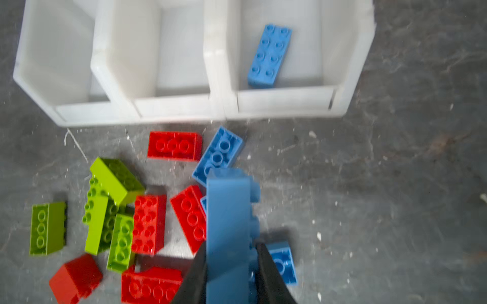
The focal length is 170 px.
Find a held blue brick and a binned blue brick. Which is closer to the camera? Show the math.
Held blue brick: at (229, 210), depth ≈ 7.3 cm
Binned blue brick: at (270, 55), depth ≈ 19.1 cm
Compare the depths: 7.3 < 19.1
Answer: held blue brick
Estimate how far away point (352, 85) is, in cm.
14.7
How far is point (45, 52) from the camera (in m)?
0.21
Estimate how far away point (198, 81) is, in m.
0.23
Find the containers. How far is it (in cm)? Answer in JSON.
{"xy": [171, 105], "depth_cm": 19.1}
